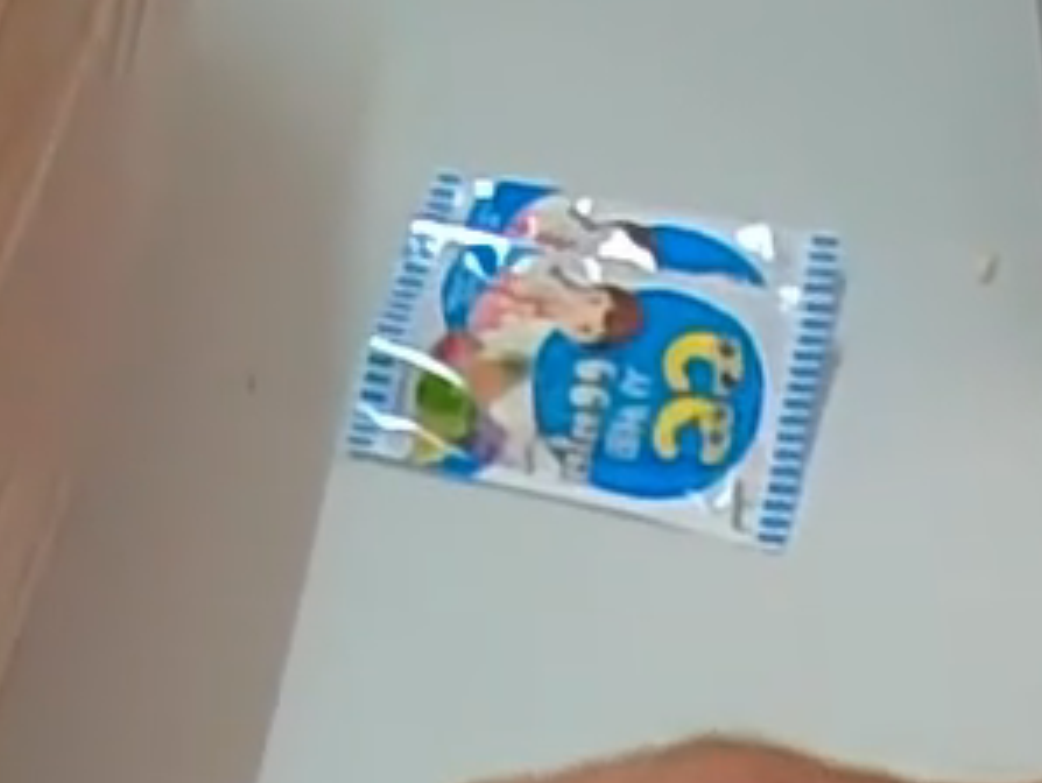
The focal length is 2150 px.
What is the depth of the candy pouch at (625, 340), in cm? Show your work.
Opposite edges: (382, 306), (826, 405)
True span: about 10.9 cm
Span in the image = sqrt((826 - 382)^2 + (405 - 306)^2) = 455 px
Depth = focal length * true span / span in the image = 2150 * 10.9 / 455 = 51.5 cm
